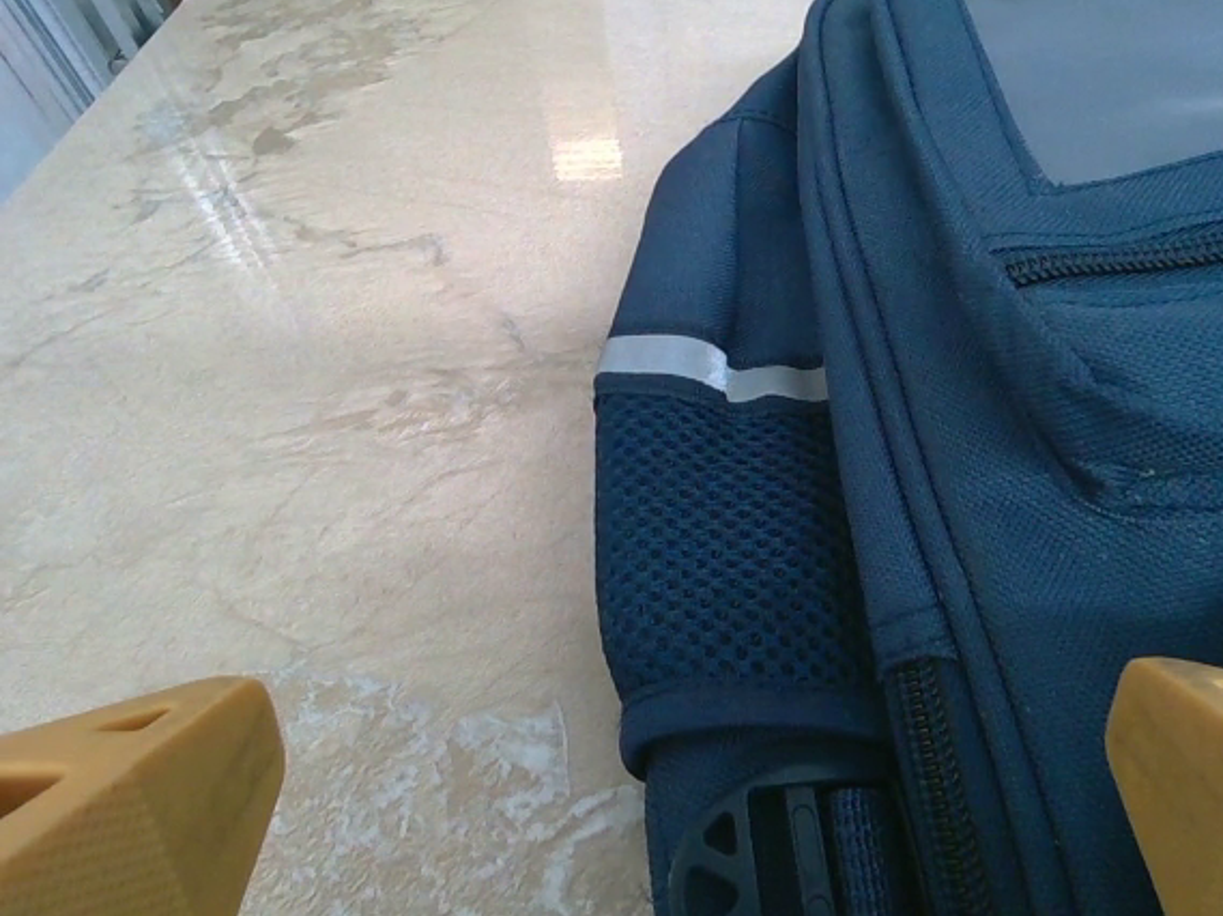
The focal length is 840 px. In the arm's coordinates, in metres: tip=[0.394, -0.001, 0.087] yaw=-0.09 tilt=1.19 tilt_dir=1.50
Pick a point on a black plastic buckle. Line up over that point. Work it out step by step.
Black plastic buckle: at (753, 861)
Spot straight below the gripper: (702, 815)
Gap right in the picture ≈ 0.008 m
Gap up in the picture ≈ -0.006 m
Picture right, in the arm's axes = (cos(yaw), sin(yaw)) = (cos(-0.09), sin(-0.09)) = (0.996, -0.090)
Picture up, in the arm's axes = (-sin(yaw), cos(yaw)) = (0.090, 0.996)
Move = gap right * picture right + gap up * picture up = 0.008 * (0.996, -0.090) + (-0.006) * (0.090, 0.996) = (0.007, -0.007) m
Goal = tip + move = (0.394, -0.001) + (0.007, -0.007) = (0.401, -0.008) m
Distance to move = sqrt(0.007^2 + (-0.007)^2) = 0.010 m
Lined up already (within 0.02 m)? 0.010 < 0.02, so yes
